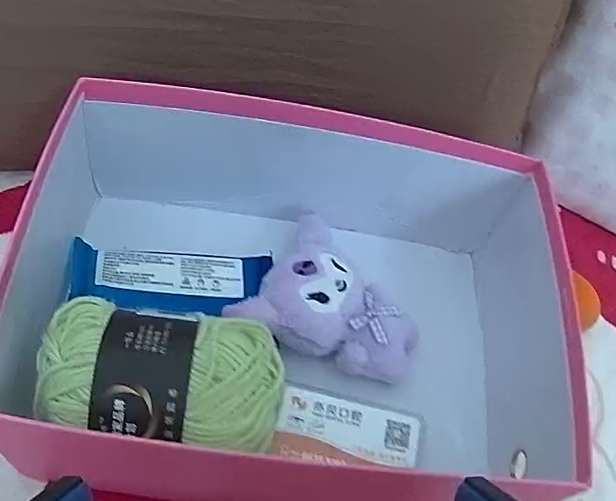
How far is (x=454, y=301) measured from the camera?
0.432 m

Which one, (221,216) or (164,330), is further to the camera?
(221,216)

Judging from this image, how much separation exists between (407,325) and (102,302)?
0.186 m

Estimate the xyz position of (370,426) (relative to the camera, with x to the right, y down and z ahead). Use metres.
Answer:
(0.035, 0.095, 0.336)

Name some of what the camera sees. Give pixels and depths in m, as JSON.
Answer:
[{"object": "purple plush", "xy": [330, 307], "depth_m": 0.362}, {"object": "green yarn ball", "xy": [161, 375], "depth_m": 0.265}, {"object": "pink box", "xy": [195, 468], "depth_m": 0.258}, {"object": "blue packet", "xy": [170, 274], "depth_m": 0.377}, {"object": "white card", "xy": [355, 434], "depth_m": 0.331}]

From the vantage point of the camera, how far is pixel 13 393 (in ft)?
0.909

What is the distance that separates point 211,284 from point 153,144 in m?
0.095

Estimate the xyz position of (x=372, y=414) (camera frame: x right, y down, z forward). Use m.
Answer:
(0.036, 0.090, 0.340)

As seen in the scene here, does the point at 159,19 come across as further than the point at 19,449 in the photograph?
Yes

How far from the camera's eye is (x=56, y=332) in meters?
0.279

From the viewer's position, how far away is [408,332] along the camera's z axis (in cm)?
38.3

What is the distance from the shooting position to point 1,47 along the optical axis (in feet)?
1.143

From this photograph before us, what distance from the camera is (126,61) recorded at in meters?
0.365

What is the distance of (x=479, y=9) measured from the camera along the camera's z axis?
367 millimetres

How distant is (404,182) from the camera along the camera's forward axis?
0.403 m

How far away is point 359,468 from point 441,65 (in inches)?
10.27

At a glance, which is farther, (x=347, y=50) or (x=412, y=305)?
(x=412, y=305)

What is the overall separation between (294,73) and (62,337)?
0.698ft
